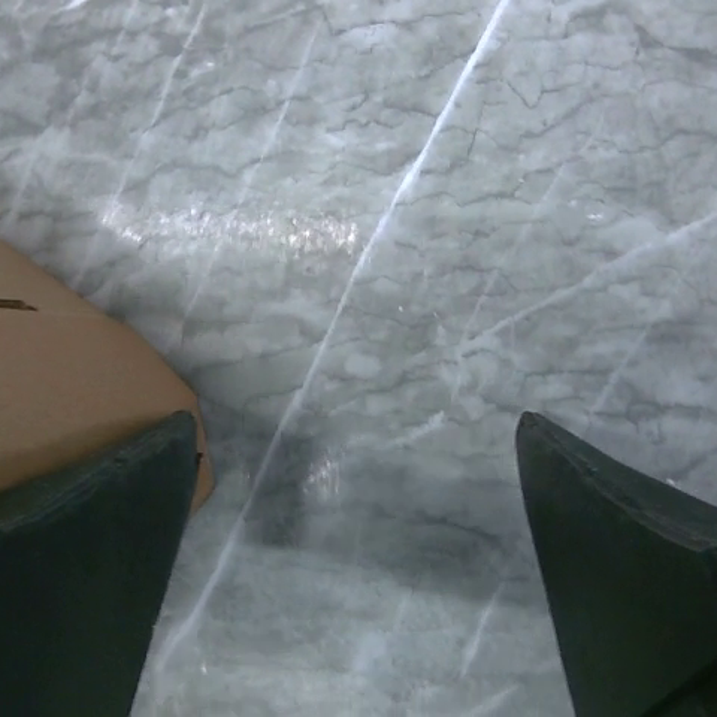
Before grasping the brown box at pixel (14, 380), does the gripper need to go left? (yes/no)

Yes

